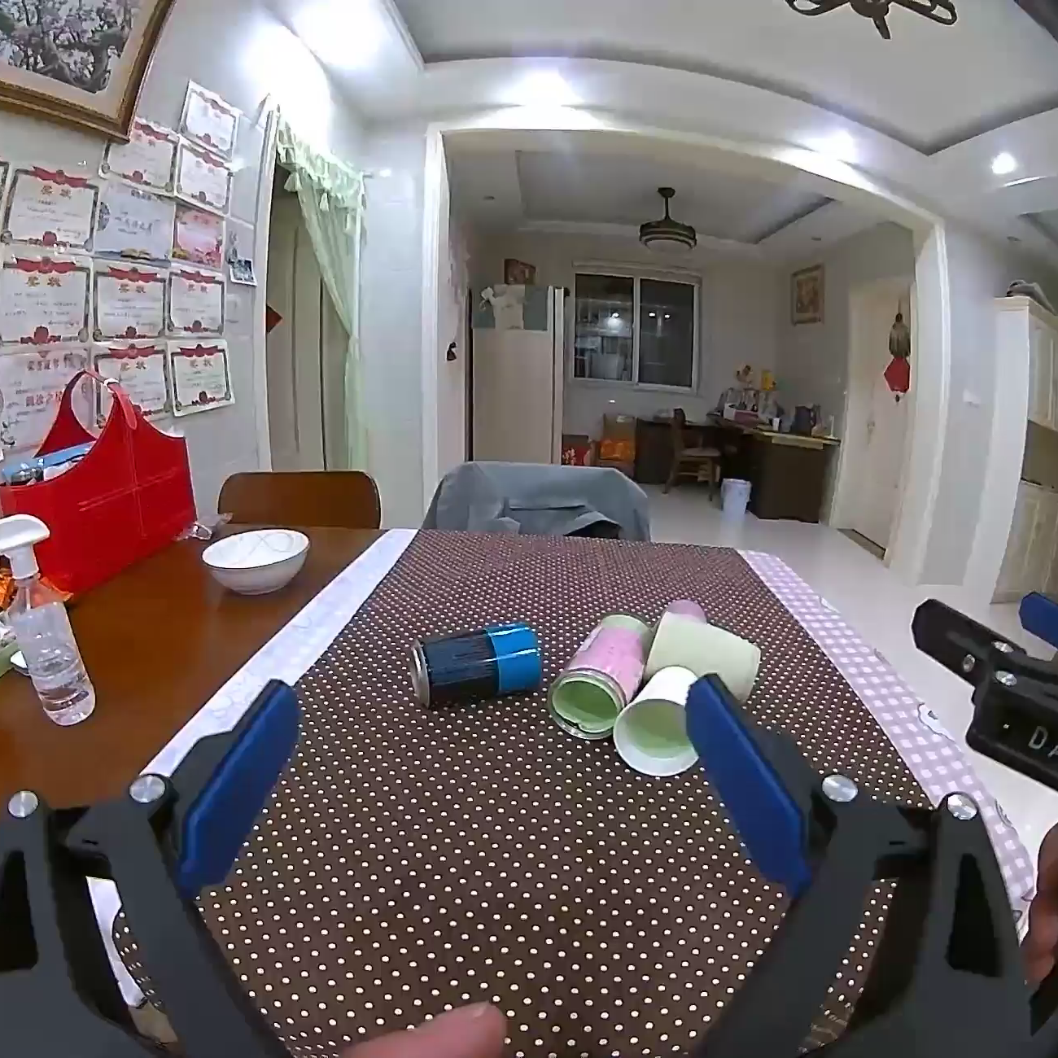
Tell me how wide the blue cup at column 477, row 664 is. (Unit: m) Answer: 0.066 m
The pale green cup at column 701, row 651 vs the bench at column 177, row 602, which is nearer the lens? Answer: The pale green cup
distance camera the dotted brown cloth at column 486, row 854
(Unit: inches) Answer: 11.6 in
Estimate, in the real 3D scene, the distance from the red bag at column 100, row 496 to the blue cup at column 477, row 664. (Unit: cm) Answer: 73.8 cm
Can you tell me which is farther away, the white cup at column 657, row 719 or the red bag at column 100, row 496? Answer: The red bag
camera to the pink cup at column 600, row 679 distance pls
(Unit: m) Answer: 0.392 m
